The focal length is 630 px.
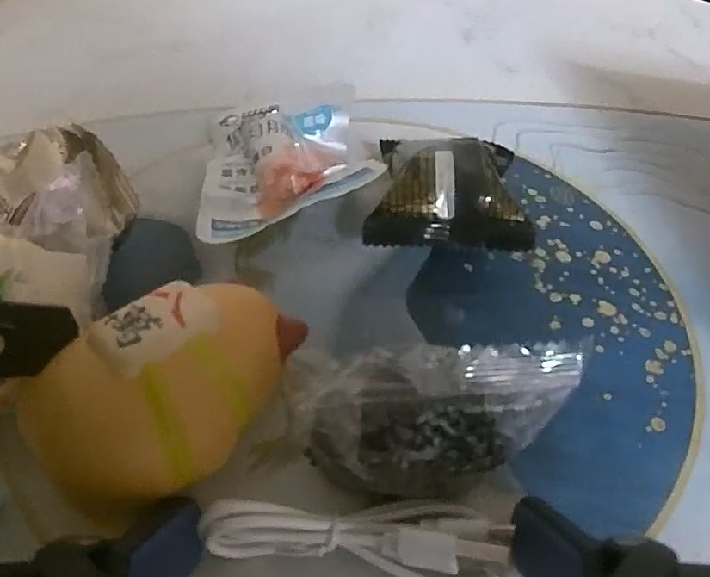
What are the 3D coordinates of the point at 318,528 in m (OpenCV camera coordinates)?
(-0.009, 0.058, 0.146)

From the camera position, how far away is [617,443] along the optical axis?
0.17 meters

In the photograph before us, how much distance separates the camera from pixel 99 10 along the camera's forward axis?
45.9 cm

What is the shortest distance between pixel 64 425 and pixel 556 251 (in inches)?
7.25

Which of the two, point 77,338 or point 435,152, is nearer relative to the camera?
point 77,338

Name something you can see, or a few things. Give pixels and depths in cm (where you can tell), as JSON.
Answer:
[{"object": "yellow duck toy", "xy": [169, 384], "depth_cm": 13.7}, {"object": "coiled white USB cable", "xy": [350, 539]}, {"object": "black snack pack", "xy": [445, 195], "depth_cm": 21.0}, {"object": "white-blue sausage packet", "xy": [281, 169], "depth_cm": 24.8}, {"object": "blue-and-gold round mat", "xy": [617, 324], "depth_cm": 21.1}]

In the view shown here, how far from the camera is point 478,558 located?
138 millimetres

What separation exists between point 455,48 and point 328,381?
296 mm

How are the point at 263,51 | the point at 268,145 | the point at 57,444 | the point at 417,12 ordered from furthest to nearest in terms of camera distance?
1. the point at 417,12
2. the point at 263,51
3. the point at 268,145
4. the point at 57,444

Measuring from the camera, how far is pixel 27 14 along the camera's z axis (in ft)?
1.56

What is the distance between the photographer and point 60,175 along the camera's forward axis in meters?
0.21

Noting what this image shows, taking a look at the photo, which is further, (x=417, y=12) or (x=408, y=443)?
(x=417, y=12)

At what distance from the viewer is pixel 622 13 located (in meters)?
0.46

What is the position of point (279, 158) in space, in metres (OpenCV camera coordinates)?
(-0.030, -0.053, 0.252)

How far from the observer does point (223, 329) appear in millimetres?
149

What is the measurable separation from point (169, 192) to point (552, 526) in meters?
0.21

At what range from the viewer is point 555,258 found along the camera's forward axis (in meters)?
0.23

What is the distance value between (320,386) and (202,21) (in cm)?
35.9
